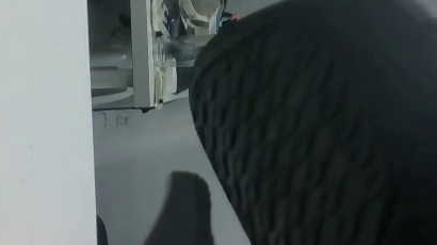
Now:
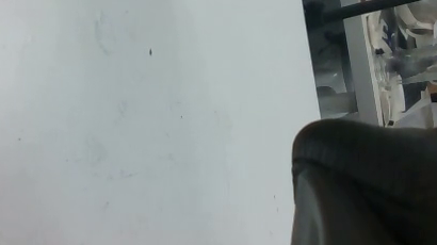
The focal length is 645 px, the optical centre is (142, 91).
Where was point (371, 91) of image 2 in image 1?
[147, 69]
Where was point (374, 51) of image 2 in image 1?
[154, 33]
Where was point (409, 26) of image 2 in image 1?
[190, 16]
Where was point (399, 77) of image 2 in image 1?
[173, 59]
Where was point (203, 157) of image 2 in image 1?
out of view
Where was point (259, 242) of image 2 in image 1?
[6, 183]
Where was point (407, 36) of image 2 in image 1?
[187, 26]
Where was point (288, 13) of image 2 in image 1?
out of view
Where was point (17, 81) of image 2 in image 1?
out of view
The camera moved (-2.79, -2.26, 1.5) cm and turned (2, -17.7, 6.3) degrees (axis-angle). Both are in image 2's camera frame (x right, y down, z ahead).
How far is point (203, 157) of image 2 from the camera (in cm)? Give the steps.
Match in image 1: out of view, so can't triangulate
Estimated depth ≈ 43.4 cm
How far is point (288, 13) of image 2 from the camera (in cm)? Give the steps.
Match in image 1: out of view, so can't triangulate
Estimated depth ≈ 66.4 cm
